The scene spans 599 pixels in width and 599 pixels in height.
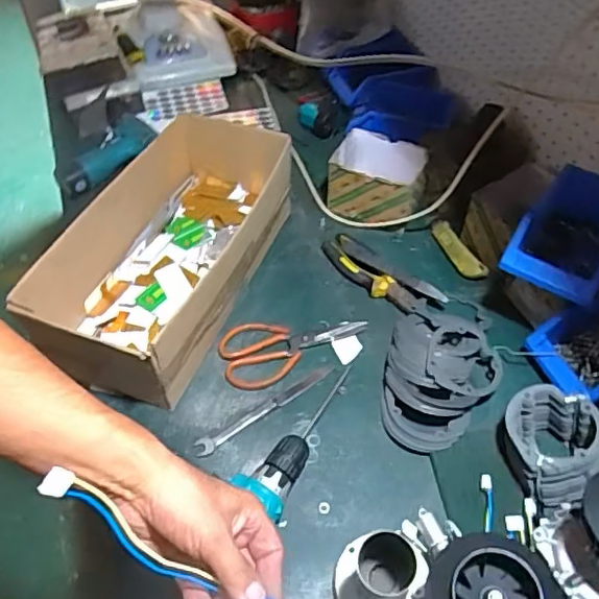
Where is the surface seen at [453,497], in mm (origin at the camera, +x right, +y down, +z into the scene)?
(174, 224, 663)

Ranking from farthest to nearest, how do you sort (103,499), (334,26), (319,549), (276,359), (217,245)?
(334,26), (217,245), (276,359), (319,549), (103,499)

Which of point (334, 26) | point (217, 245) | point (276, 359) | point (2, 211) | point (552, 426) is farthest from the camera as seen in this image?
point (2, 211)

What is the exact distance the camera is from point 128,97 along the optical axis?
112.6 cm

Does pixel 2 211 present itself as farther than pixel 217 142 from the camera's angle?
Yes

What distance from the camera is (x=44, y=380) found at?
1.320 feet

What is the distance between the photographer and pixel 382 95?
45.89 inches

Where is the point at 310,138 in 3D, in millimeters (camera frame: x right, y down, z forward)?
(21, -308, 1118)

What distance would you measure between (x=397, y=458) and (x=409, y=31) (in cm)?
91.1

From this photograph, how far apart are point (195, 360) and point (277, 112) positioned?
0.60 m

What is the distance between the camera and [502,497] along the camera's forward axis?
655 millimetres

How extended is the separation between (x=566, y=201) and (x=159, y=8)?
919 millimetres

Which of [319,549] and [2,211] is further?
[2,211]

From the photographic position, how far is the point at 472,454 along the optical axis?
701 millimetres

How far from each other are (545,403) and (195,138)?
661 millimetres

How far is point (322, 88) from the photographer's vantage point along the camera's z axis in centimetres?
121.7

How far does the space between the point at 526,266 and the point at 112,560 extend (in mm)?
1110

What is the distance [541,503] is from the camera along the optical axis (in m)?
0.65

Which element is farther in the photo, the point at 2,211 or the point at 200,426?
the point at 2,211

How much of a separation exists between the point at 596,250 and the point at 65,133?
925 mm

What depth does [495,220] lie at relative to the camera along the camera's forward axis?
80.5cm

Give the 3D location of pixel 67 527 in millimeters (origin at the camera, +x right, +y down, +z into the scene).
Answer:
(-535, 526, 1350)

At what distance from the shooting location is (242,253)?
793 mm
